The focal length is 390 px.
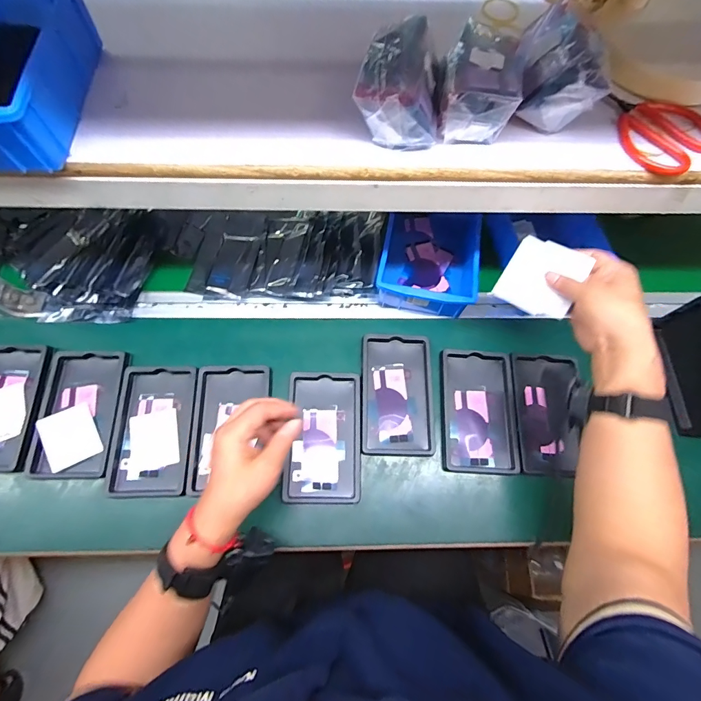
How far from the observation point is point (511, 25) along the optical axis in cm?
45.0

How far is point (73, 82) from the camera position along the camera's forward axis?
1.172ft

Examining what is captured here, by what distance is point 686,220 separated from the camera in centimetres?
64.2

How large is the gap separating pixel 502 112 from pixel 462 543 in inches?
17.98

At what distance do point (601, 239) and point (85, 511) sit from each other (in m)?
0.766

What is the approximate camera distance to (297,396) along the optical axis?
19.87 inches

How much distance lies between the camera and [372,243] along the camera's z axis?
0.574 m

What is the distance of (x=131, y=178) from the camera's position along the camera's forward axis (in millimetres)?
354

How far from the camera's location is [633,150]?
0.376 meters

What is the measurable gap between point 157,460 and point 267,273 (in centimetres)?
28.6

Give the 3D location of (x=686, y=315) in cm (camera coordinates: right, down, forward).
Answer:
(44.0, -4.6, 50.5)

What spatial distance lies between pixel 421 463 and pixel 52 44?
55.2cm

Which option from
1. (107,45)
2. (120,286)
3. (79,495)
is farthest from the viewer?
(120,286)

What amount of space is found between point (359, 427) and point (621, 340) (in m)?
0.298

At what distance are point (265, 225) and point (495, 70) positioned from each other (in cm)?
35.2

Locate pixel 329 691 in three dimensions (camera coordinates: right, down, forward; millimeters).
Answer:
(-14, 220, 249)

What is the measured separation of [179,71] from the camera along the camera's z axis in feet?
1.360

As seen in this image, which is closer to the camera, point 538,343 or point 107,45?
point 107,45

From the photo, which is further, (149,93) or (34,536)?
(34,536)

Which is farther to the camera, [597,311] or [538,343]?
[538,343]

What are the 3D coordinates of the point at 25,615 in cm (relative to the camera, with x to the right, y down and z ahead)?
(-77.5, 63.4, 92.1)

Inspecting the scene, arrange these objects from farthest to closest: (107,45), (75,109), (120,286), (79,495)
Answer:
(120,286) > (79,495) > (107,45) > (75,109)

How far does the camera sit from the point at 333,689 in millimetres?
250
